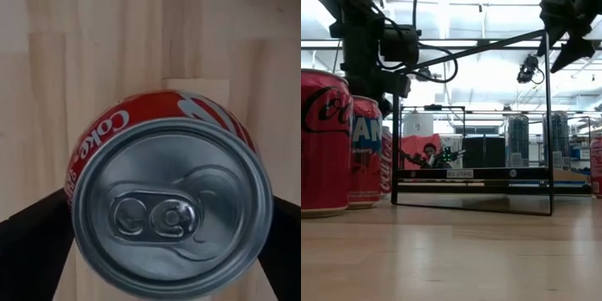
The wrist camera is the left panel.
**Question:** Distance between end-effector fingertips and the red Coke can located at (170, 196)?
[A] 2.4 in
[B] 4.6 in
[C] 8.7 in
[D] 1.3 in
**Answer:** [D] 1.3 in

